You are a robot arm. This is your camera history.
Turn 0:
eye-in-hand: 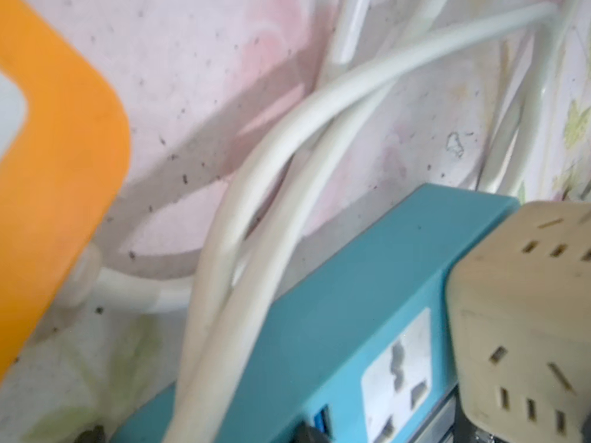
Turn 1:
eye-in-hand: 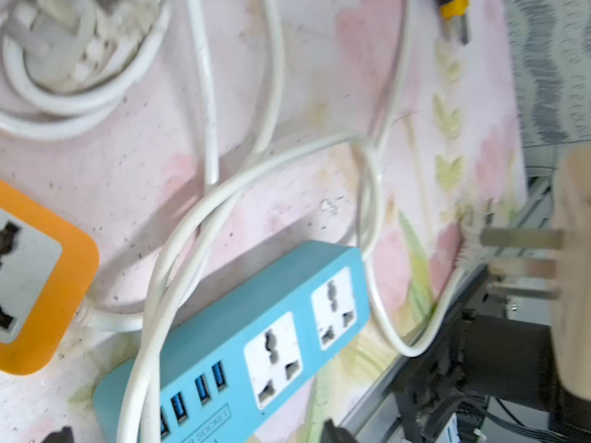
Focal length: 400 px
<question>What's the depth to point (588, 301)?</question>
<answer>12.2 cm</answer>
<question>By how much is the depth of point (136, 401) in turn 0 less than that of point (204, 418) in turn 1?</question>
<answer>6.9 cm</answer>
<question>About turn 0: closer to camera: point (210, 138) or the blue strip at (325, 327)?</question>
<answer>point (210, 138)</answer>
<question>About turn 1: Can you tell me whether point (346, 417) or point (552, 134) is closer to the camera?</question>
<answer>point (346, 417)</answer>
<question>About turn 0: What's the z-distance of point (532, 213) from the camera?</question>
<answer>14.7 cm</answer>
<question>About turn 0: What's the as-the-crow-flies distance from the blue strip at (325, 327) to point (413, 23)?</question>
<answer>8.6 cm</answer>
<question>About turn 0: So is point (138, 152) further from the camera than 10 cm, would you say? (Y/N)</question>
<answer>N</answer>
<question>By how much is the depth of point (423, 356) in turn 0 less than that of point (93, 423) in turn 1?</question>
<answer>2.2 cm</answer>
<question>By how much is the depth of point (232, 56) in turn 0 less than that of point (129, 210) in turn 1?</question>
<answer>7.4 cm</answer>
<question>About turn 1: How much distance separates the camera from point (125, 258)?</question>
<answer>16.7 cm</answer>
